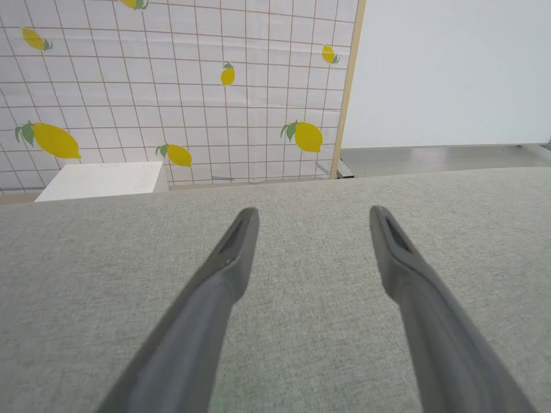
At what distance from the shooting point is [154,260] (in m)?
0.193

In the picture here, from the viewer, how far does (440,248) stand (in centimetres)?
20.7

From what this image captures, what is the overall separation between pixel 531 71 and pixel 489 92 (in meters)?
0.188

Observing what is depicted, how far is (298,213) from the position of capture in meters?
0.242

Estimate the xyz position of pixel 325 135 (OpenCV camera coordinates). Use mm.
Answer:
(132, -189, 736)

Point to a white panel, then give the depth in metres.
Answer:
(471,69), 0.901 metres

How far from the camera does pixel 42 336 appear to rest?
14.9cm

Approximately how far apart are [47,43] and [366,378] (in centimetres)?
72.3

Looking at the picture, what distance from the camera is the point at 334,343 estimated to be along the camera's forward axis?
5.76 inches

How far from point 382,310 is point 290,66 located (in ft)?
1.945

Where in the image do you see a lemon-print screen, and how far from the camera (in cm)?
(138, 86), 60.2 cm

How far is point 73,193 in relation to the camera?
1.970ft

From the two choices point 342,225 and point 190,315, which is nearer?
point 190,315

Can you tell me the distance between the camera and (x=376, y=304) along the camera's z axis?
16.6cm

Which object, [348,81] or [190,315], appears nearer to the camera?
[190,315]

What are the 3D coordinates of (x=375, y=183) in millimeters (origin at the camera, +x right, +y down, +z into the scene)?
(106, -24, 291)

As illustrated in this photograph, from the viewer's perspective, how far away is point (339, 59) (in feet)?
2.060

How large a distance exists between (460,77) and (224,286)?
116.4 centimetres

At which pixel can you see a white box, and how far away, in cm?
(103, 179), 64.7 cm

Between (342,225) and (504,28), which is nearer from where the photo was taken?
(342,225)
